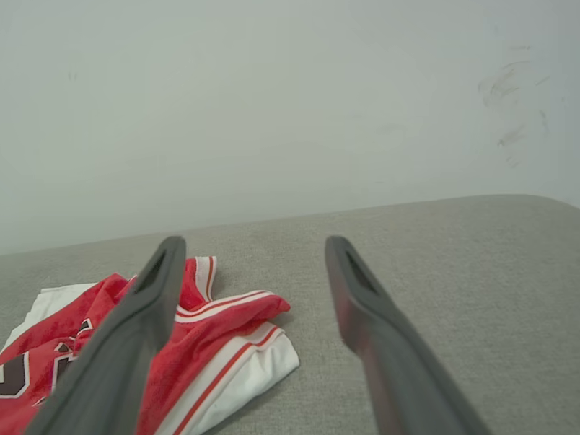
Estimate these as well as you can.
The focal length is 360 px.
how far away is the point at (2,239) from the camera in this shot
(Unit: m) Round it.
Around 0.75 m.
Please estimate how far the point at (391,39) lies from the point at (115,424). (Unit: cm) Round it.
Around 66 cm.
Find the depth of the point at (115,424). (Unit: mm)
Around 57 mm.
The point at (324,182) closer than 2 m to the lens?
Yes.
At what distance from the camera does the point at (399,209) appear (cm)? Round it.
Around 50 cm.
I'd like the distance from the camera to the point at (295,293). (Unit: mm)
Around 329 mm.
